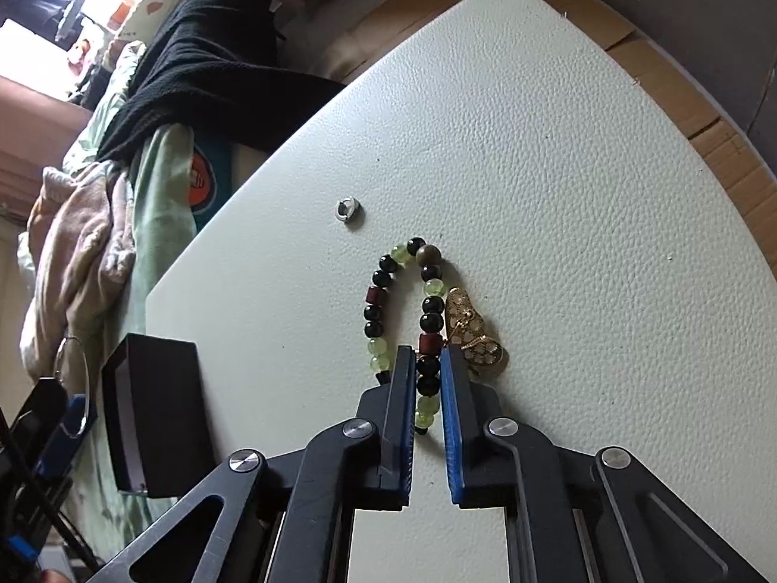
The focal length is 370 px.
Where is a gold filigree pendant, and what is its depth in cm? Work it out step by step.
Location: (473, 331)
Opposite edges: (446, 300), (490, 367)
Size in pixels = sqrt((490 - 446)**2 + (367 - 300)**2) = 80 px
Actual size ~ 2.9 cm
Depth = focal length * actual size / size in pixels = 370 * 2.9 / 80 = 13.4 cm
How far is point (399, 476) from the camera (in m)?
0.066
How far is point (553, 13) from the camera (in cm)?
14.0
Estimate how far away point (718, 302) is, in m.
0.088
